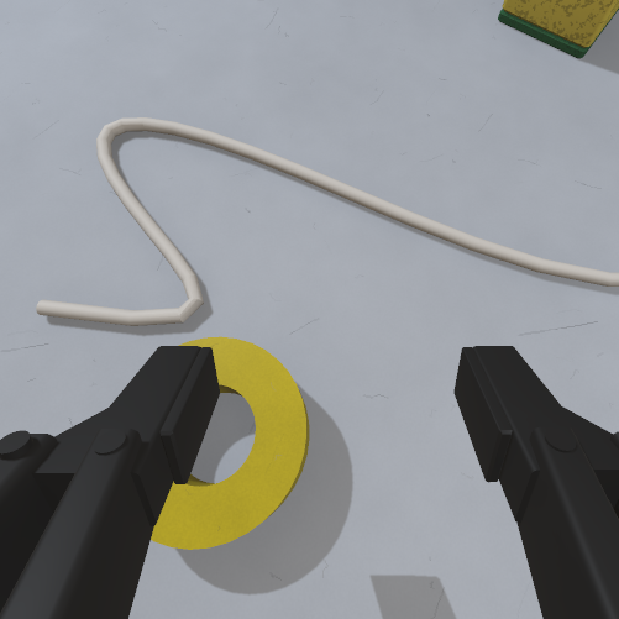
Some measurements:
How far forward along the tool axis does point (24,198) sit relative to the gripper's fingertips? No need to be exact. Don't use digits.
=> One hundred fifteen millimetres.
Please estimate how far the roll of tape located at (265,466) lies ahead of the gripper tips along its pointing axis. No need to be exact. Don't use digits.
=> Thirteen millimetres.
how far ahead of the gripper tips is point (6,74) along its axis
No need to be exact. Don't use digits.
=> One hundred seventy-eight millimetres.
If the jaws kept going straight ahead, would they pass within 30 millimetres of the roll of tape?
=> No.
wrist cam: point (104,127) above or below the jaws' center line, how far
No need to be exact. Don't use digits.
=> Thirty-seven millimetres up.
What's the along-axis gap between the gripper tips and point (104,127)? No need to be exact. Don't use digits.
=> One hundred forty-one millimetres.
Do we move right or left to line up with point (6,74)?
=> Left.
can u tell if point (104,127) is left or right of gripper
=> Left.
